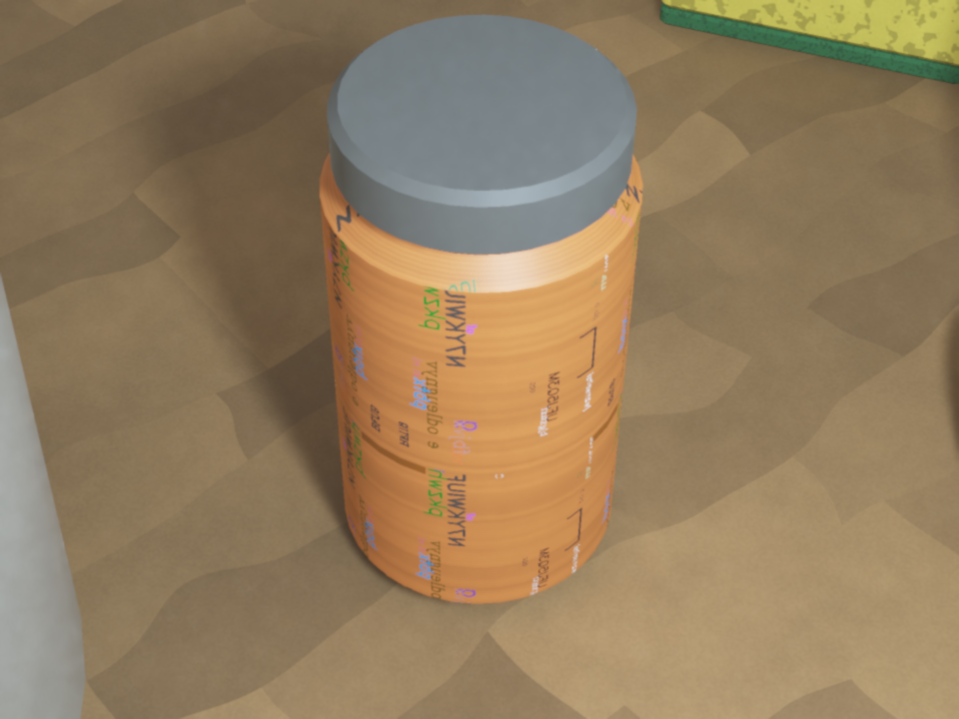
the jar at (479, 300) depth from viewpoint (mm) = 300
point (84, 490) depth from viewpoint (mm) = 396
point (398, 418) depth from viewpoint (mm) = 330
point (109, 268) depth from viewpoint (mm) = 450
